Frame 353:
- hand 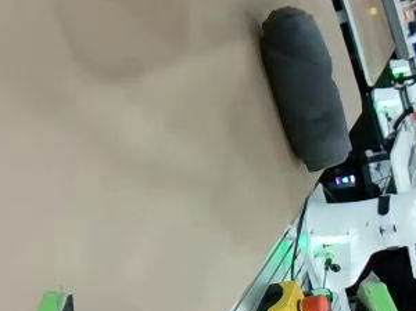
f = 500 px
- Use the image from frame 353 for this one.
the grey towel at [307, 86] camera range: 60.8 cm
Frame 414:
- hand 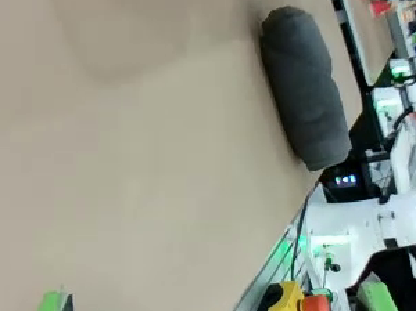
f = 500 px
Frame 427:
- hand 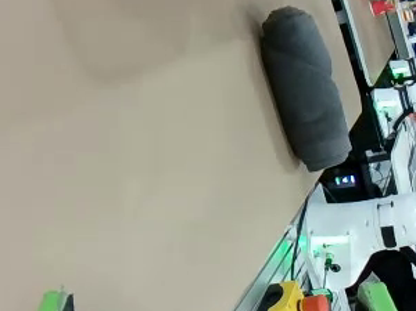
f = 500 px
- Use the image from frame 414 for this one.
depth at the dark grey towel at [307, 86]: 60.8 cm
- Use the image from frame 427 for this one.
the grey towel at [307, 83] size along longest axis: 21.5 cm
